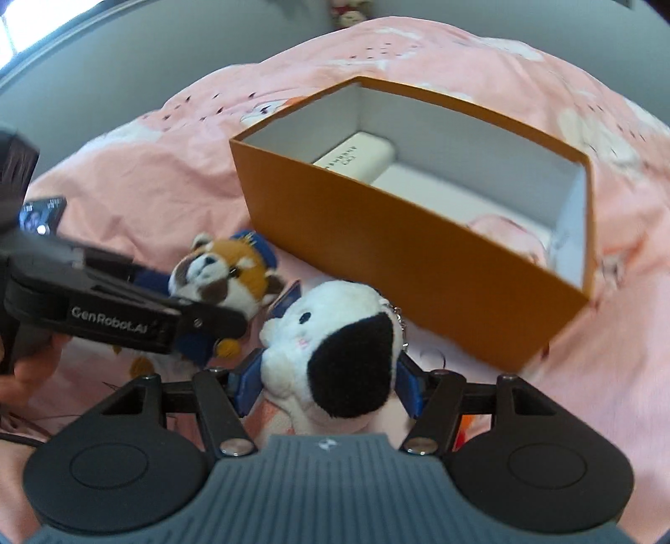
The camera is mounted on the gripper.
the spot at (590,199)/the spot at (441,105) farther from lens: the spot at (441,105)
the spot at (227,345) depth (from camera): 17.6 cm
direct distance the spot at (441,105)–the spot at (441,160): 7.6 cm
